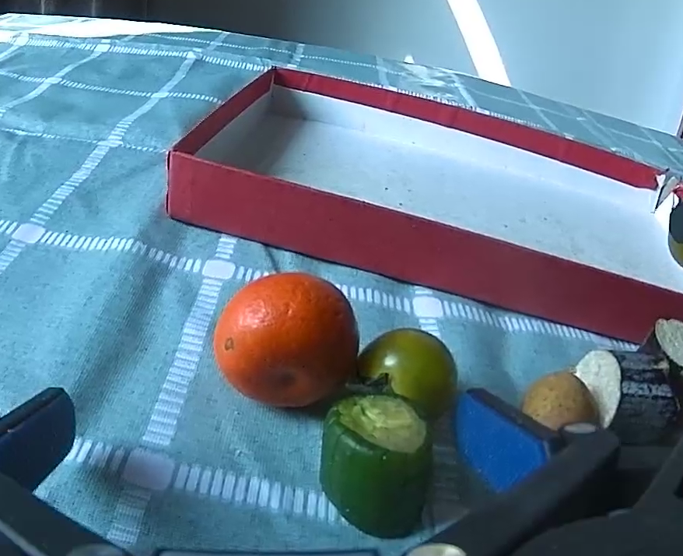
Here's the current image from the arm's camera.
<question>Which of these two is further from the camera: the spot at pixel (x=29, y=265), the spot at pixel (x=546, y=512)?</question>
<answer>The spot at pixel (x=29, y=265)</answer>
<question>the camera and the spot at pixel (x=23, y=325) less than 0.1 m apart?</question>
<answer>No</answer>
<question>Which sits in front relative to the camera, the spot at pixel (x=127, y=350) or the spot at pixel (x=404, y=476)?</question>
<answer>The spot at pixel (x=404, y=476)</answer>
